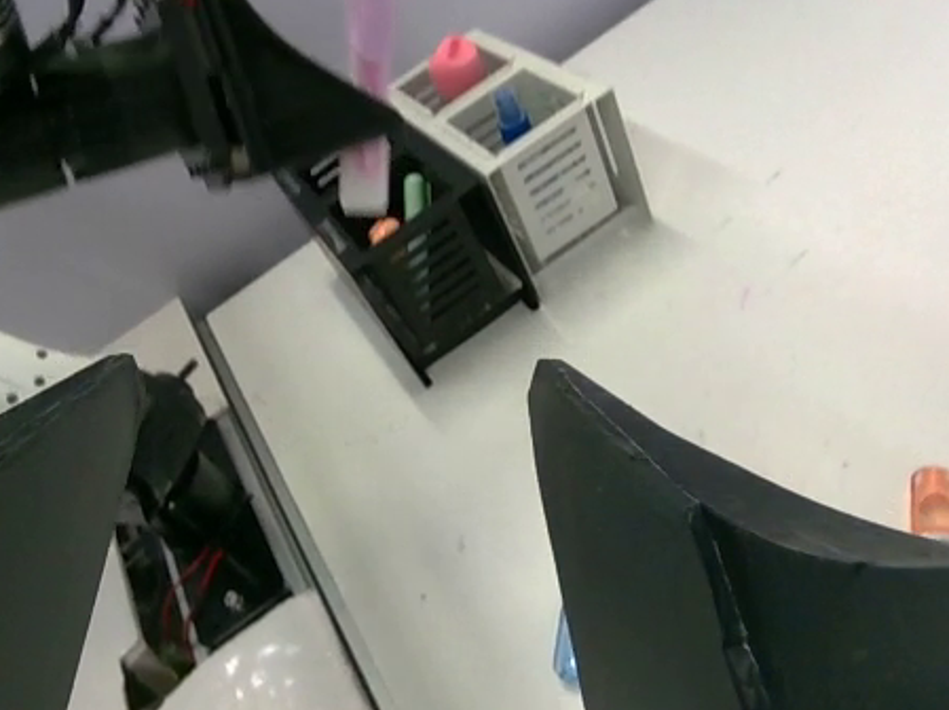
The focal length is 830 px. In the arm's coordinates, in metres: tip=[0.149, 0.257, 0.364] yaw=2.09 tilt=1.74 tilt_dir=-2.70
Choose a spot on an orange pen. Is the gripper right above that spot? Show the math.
Orange pen: at (939, 503)
Spot straight below the gripper: below the picture
Gap right in the picture ≈ 0.153 m
Gap up in the picture ≈ 0.138 m
Picture right, in the arm's axes = (cos(yaw), sin(yaw)) = (cos(2.09), sin(2.09)) = (-0.496, 0.868)
Picture up, in the arm's axes = (-sin(yaw), cos(yaw)) = (-0.868, -0.496)
Move = gap right × picture right + gap up × picture up = 0.153 × (-0.496, 0.868) + 0.138 × (-0.868, -0.496) = (-0.196, 0.064) m
New position = tip + move = (0.149, 0.257) + (-0.196, 0.064) = (-0.047, 0.321) m
Length of the move = √((-0.196)² + 0.064²) = 0.206 m
Lined up (within 0.02 m)? 0.206 ≥ 0.02, so no
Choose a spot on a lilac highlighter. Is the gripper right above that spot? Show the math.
Lilac highlighter: at (370, 3)
Spot straight below the gripper: below the picture
Gap right in the picture ≈ -0.012 m
Gap up in the picture ≈ 0.281 m
Picture right, in the arm's axes = (cos(yaw), sin(yaw)) = (cos(2.09), sin(2.09)) = (-0.496, 0.868)
Picture up, in the arm's axes = (-sin(yaw), cos(yaw)) = (-0.868, -0.496)
Move = gap right × picture right + gap up × picture up = -0.012 × (-0.496, 0.868) + 0.281 × (-0.868, -0.496) = (-0.238, -0.150) m
New position = tip + move = (0.149, 0.257) + (-0.238, -0.150) = (-0.089, 0.107) m
Length of the move = √((-0.238)² + (-0.150)²) = 0.281 m
Lined up (within 0.02 m)? 0.281 ≥ 0.02, so no
